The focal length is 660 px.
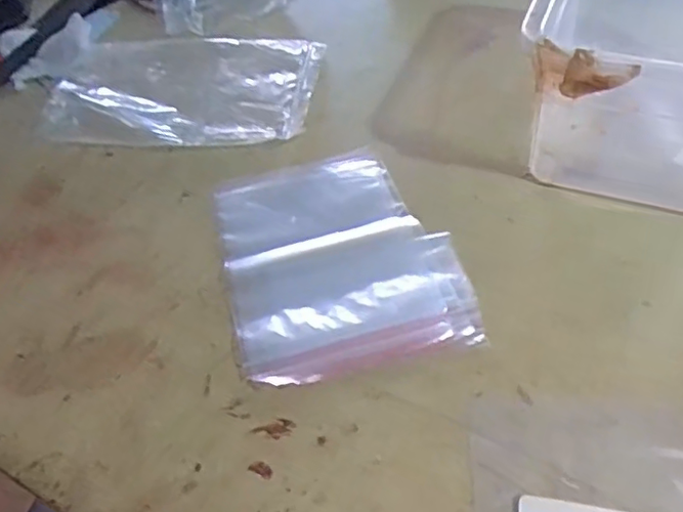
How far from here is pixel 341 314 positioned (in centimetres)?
43.1

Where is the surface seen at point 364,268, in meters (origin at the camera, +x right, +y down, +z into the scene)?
(0.016, 0.009, 0.464)

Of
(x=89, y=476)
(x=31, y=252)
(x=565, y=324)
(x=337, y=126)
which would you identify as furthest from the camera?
(x=337, y=126)

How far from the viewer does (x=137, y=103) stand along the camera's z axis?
612 millimetres

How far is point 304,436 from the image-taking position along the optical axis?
0.386 meters

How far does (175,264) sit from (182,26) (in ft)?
1.139

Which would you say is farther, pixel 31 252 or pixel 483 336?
pixel 31 252

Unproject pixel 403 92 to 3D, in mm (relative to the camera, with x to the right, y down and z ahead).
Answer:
(58, -152, 614)

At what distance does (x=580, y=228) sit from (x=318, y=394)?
0.226 metres

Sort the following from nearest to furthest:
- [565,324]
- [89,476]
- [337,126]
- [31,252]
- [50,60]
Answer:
[89,476]
[565,324]
[31,252]
[337,126]
[50,60]

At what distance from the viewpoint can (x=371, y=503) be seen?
355 millimetres

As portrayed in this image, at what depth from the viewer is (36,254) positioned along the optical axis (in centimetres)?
52.0

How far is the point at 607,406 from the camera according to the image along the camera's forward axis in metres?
0.384

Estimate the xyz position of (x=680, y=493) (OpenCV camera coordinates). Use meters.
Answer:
(0.179, 0.125, 0.348)

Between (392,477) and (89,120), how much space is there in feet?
1.425

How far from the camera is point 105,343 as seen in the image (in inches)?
17.48

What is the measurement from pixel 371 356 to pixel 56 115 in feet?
1.278

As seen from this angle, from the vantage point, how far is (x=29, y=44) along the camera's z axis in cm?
74.5

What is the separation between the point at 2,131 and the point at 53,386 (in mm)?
306

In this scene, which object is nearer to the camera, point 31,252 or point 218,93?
point 31,252

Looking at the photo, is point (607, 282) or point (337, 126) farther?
point (337, 126)

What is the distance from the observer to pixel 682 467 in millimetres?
357

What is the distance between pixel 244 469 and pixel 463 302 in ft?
0.568
